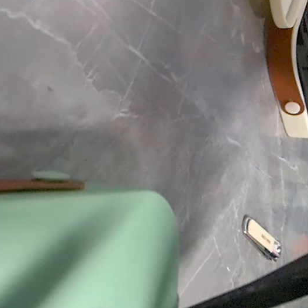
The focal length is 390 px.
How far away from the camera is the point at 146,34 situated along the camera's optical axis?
164mm

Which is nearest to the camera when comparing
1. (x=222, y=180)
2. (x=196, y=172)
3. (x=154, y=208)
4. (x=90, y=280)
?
(x=90, y=280)

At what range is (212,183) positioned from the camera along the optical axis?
8.63 inches

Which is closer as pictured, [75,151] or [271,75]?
[75,151]

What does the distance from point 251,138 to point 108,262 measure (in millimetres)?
176

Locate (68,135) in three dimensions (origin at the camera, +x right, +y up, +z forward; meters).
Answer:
(-0.029, 0.006, 0.132)

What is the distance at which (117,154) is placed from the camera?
0.153 m

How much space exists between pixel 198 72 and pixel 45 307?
0.138 meters

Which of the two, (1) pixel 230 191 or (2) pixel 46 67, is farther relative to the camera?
(1) pixel 230 191

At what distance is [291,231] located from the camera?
343 mm

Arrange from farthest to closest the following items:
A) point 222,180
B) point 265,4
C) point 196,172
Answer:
point 265,4, point 222,180, point 196,172

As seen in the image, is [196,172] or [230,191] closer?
[196,172]

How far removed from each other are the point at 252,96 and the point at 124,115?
5.26 inches

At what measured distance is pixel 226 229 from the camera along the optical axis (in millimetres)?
237

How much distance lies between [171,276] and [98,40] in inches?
3.25

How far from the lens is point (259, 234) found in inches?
10.93

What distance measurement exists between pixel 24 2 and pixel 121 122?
2.23 inches

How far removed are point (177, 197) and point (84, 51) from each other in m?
0.084

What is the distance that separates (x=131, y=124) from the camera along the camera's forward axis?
0.521ft

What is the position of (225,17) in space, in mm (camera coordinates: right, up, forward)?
(41, 75, 223)

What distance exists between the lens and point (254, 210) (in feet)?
0.887

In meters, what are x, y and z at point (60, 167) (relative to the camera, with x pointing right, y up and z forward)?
(-0.032, -0.004, 0.130)

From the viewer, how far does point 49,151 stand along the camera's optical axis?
12.7 cm
